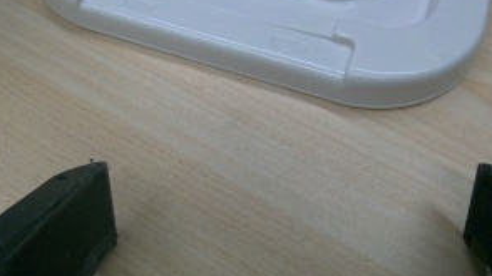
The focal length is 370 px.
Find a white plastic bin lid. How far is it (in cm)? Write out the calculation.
Pixel: (352, 25)
Endpoints: (92, 29), (484, 29)
Size in the image = 484 − 92 = 392 px
True size ≈ 13.1 cm
Distance = focal length × true size / size in the image = 370 × 13.1 / 392 = 12.4 cm
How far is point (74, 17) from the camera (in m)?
0.128
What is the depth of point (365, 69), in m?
0.107
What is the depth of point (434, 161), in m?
0.107
